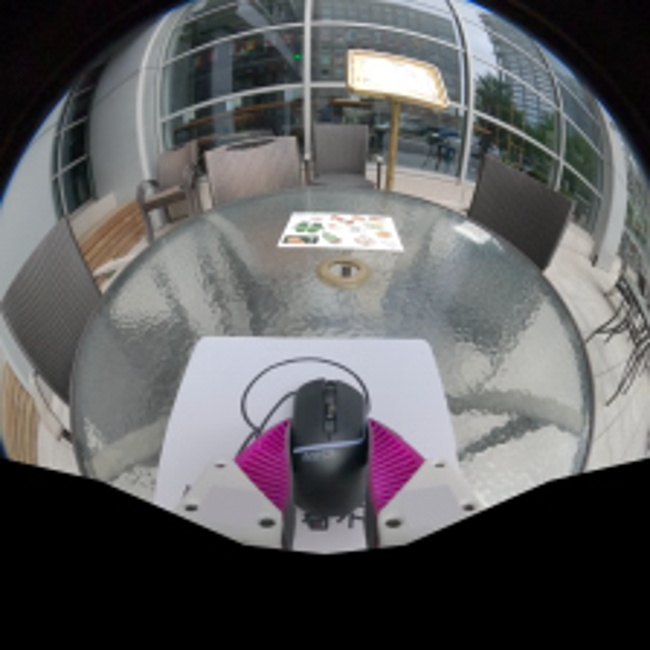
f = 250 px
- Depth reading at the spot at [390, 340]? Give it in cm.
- Roughly 27.3 centimeters
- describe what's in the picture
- A gripper with magenta ribbed pads is at a black corded mouse on a white sheet, on a round glass table with wicker-style chairs around it and large windows behind.
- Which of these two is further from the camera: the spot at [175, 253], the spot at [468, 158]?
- The spot at [468, 158]
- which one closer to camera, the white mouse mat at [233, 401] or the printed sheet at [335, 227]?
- The white mouse mat
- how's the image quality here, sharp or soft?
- a bit soft, low resolution
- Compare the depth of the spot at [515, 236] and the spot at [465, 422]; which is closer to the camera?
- The spot at [465, 422]
